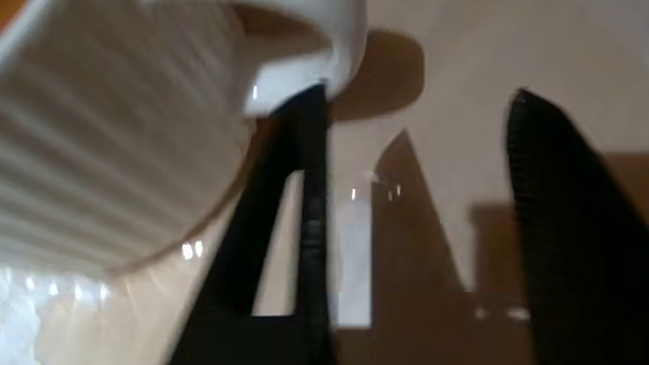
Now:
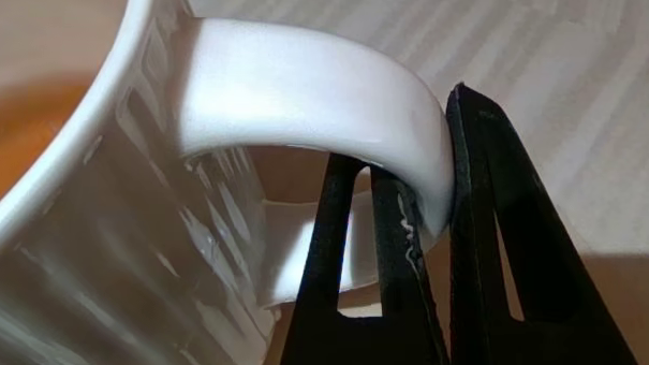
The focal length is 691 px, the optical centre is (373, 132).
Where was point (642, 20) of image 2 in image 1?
out of view
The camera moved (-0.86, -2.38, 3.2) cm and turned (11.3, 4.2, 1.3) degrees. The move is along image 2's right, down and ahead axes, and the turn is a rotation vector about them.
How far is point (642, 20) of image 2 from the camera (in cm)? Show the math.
Match in image 1: out of view, so can't triangulate
Depth by eye: about 19.4 cm
